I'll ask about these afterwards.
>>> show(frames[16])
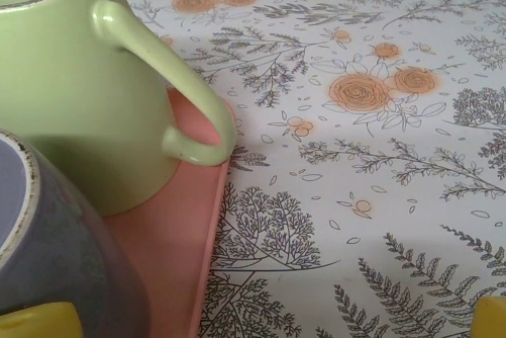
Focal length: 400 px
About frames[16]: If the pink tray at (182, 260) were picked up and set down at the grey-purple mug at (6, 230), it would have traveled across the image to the left.
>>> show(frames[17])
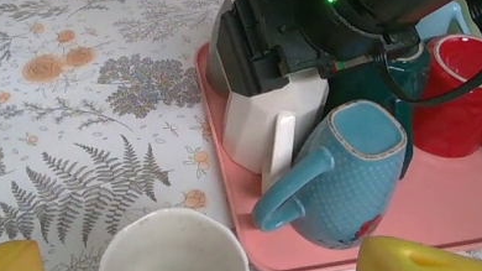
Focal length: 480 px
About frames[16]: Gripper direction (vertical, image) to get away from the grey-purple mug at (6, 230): down.
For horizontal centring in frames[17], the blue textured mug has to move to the left.
